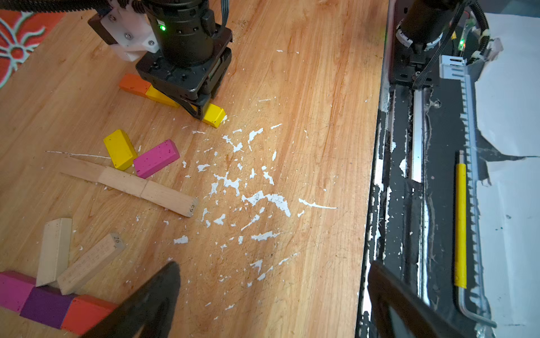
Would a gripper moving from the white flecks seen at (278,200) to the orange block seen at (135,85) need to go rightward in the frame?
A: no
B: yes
A
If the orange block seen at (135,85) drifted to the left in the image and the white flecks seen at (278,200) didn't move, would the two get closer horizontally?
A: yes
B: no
B
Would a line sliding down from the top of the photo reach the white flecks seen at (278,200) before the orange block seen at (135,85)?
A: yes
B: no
B
